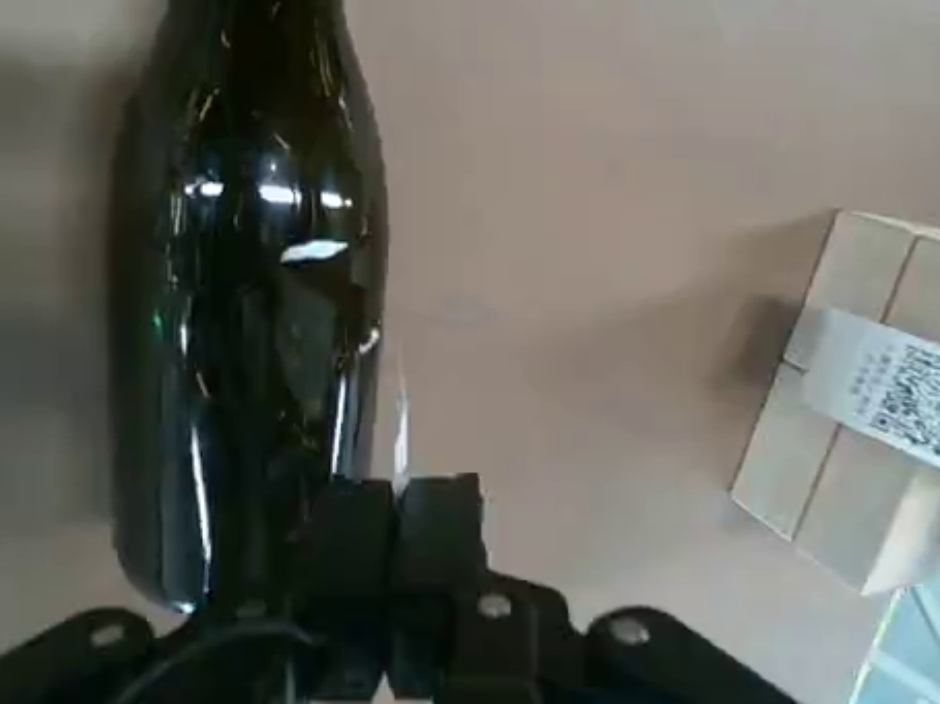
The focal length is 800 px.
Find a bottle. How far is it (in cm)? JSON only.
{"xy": [248, 217], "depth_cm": 21.3}
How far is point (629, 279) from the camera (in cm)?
40.1
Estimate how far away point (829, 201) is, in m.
0.462
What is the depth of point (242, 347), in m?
0.220
